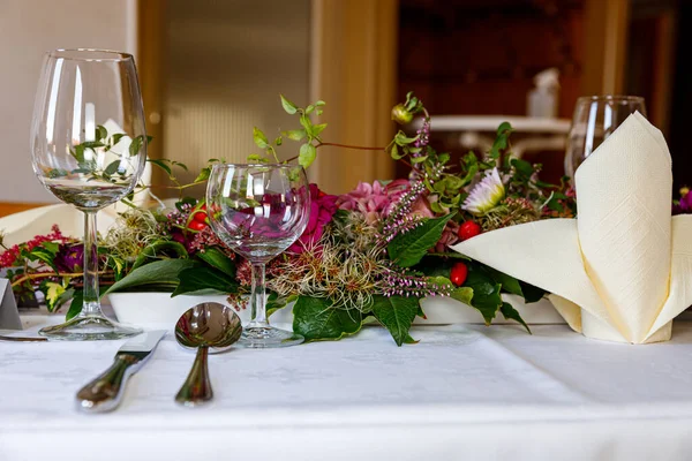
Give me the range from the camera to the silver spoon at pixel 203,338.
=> About 82.7 cm.
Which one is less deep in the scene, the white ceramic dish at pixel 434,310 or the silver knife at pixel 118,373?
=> The silver knife.
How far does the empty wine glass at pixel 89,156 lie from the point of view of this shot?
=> The camera is 84.8 cm from the empty wine glass at pixel 89,156.
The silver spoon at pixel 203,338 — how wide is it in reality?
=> Looks like 3.9 cm.
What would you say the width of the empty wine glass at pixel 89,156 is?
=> Around 8.1 cm across.
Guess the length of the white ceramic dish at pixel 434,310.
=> 35.9 cm or so.
